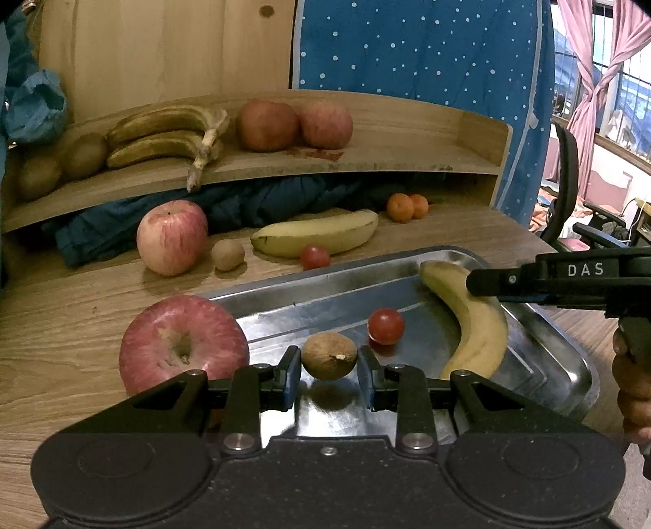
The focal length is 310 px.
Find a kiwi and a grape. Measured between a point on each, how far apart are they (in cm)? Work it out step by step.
Kiwi: at (328, 356), depth ≈ 14.5 cm
Grape: at (385, 325), depth ≈ 18.8 cm
Difference in the image plane ≈ 3.6 cm
Depth difference = 18.8 − 14.5 = 4.3 cm
Distance = √(difference in the image plane² + depth difference²) = √(3.6² + 4.3²) = 5.6 cm
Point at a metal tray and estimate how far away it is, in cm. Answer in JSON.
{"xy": [562, 367], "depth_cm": 17.8}
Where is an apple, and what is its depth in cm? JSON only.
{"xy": [182, 342], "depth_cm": 12.4}
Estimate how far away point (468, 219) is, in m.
0.37
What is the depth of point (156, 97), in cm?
28.0
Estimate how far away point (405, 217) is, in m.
0.33
